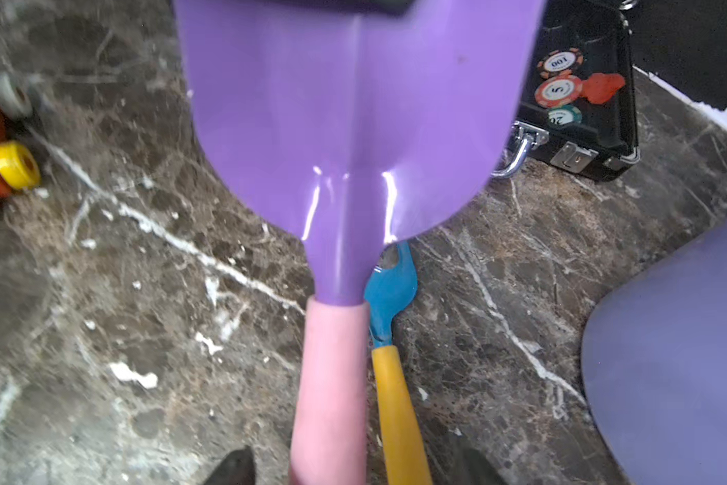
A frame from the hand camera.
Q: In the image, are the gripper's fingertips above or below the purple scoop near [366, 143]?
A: In the image, the gripper's fingertips are below the purple scoop near [366, 143].
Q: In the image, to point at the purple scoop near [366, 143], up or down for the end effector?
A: Go up.
